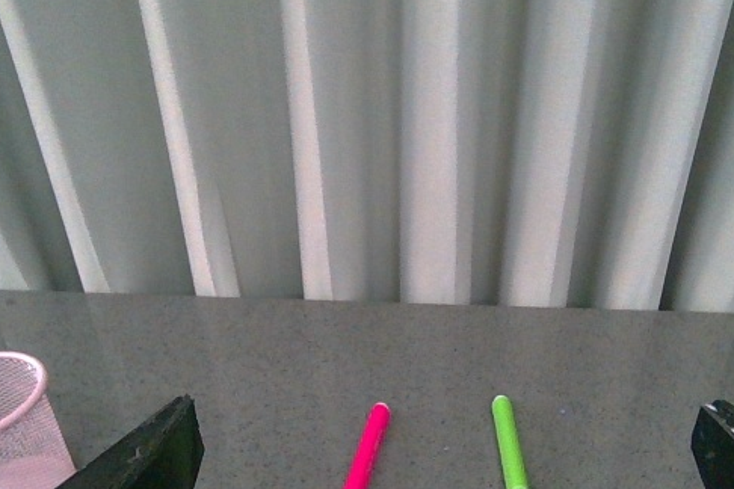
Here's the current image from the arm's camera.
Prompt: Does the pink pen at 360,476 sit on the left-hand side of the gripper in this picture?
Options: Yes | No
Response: Yes

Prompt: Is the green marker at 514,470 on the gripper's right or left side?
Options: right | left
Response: right

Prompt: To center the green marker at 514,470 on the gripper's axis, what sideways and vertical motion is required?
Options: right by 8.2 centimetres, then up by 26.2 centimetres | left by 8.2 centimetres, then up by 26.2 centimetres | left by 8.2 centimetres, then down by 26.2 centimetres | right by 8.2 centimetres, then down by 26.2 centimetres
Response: right by 8.2 centimetres, then down by 26.2 centimetres

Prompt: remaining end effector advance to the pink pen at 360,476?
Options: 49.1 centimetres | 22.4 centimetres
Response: 22.4 centimetres

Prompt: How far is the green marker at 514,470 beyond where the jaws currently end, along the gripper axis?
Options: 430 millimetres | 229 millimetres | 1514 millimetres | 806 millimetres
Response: 229 millimetres

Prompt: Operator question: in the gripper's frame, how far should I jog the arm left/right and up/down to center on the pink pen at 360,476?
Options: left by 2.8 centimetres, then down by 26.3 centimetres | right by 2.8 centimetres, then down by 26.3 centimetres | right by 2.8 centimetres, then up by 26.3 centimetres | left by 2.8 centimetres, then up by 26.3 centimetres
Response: left by 2.8 centimetres, then down by 26.3 centimetres

